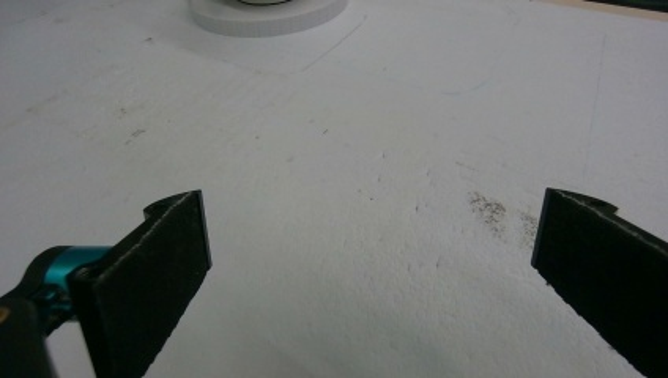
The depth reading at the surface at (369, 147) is 0.21 m.
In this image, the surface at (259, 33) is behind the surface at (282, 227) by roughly 0.14 m.
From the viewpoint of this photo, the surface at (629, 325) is 0.07 m away.
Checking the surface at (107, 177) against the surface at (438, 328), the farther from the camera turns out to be the surface at (107, 177).
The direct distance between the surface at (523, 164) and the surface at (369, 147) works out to 0.09 m.
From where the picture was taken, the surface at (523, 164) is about 0.20 m away.
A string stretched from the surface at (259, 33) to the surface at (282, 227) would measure 0.22 m.
